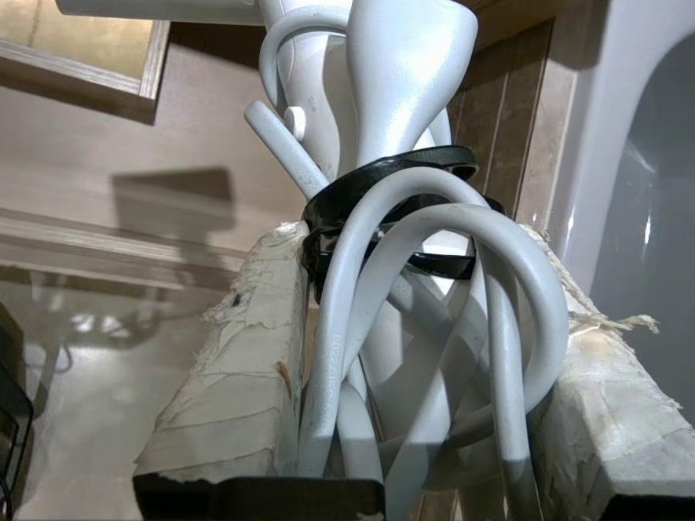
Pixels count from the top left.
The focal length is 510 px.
Question: Measure the straight-line distance from pixel [96, 436] to pixel [179, 352]. (Unit: mm) Number only.
Answer: 193

Question: Could you estimate how far pixel [555, 143] is from the camera in mm? Number only.
Answer: 507

Question: Give me the range from the camera to pixel [38, 143]. (Unit: mm) Number only.
Answer: 576

Question: How far does pixel [96, 436] lie from the point of view of this shot in mm? Number only.
Answer: 863

Question: What is the distance between the camera and pixel [39, 161] in mm? Number only.
Answer: 578

